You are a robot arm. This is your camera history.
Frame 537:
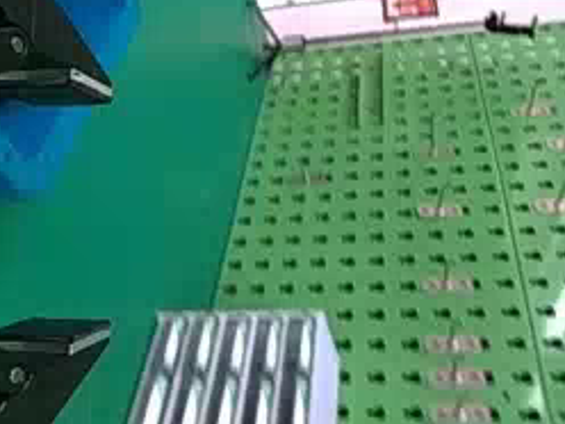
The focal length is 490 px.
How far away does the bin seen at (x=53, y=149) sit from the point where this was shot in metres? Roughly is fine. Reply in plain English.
0.34 m.
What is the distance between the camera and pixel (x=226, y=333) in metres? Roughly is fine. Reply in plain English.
Pixel (x=226, y=333) sits about 0.62 m away.
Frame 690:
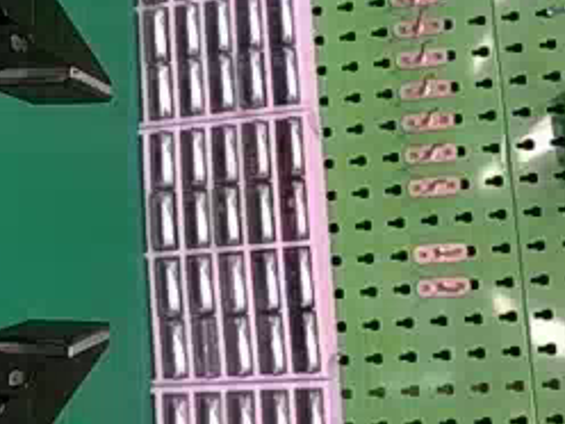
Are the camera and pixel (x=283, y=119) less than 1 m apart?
Yep.
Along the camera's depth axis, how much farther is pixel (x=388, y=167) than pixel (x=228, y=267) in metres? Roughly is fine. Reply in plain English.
Around 0.12 m deeper.
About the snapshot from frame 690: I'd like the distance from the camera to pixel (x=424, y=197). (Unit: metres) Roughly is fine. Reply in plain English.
It's about 0.73 m away.
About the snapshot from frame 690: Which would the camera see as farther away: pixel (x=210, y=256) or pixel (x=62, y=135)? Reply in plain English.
pixel (x=210, y=256)
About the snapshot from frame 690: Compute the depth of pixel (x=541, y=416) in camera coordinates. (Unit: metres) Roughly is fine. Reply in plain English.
The camera is 0.67 m from pixel (x=541, y=416).
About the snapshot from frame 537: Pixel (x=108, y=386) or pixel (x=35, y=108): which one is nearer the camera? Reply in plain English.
Going with pixel (x=35, y=108).
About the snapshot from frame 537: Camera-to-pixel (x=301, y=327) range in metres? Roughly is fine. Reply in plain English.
I'd estimate 0.61 m.
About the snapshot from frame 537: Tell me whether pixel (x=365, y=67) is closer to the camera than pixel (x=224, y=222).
Nope.
